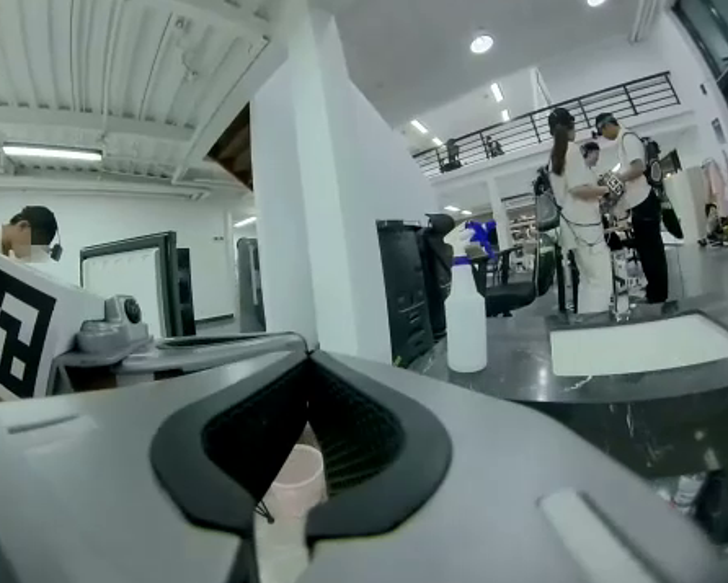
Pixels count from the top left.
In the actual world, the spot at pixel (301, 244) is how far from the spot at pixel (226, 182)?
The straight-line distance between the spot at pixel (301, 244) and the spot at pixel (226, 182) is 2.66 meters.
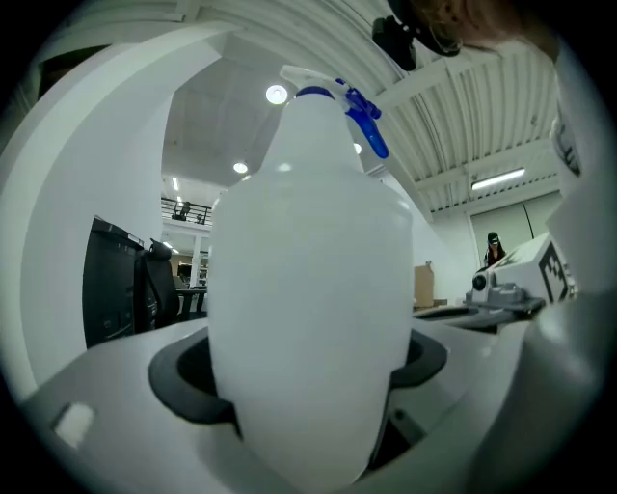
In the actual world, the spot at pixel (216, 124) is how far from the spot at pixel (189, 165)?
The straight-line distance between the spot at pixel (216, 124) and the spot at pixel (189, 165) is 2.22 meters.
